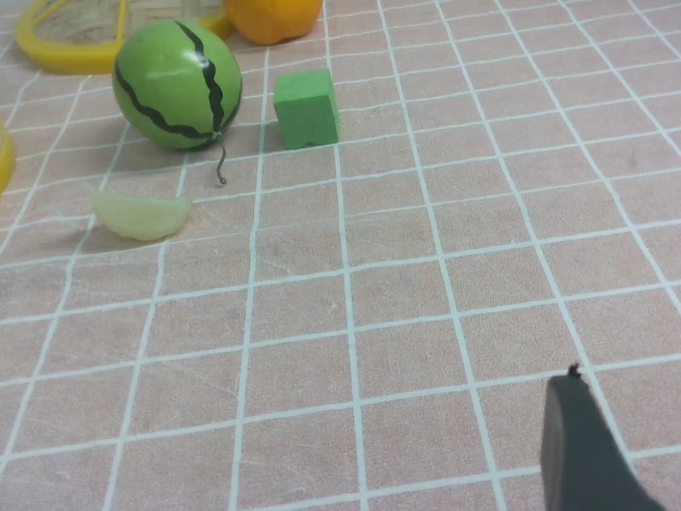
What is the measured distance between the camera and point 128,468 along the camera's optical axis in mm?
266

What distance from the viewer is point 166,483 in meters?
0.258

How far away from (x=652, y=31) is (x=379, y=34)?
21.0 cm

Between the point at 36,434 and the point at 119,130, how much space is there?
9.87 inches

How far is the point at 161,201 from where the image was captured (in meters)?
0.367

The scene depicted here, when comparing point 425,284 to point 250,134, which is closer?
point 425,284

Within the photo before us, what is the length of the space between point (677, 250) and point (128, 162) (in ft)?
1.110

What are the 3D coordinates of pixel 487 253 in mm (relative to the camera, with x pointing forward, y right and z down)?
(326, 76, -1)

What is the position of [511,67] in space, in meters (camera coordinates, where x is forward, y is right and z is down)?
(0.462, 0.124, -0.136)

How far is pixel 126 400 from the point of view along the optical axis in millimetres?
292

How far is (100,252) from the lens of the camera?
37.4 cm

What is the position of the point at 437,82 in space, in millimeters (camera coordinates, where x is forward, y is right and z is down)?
(462, 70, -124)

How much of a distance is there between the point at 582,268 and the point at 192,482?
202mm

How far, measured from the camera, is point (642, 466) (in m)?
0.230

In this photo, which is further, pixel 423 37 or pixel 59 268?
pixel 423 37

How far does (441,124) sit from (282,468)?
0.254 m

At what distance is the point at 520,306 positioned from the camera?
297mm

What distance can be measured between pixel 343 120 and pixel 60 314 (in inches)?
8.49

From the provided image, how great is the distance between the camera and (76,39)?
56.0 cm

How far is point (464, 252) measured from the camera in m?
0.330

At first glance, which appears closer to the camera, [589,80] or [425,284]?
[425,284]

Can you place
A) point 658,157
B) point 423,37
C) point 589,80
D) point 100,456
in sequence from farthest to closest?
point 423,37 > point 589,80 > point 658,157 > point 100,456

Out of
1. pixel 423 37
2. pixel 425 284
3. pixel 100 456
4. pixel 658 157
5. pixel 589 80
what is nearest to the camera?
pixel 100 456
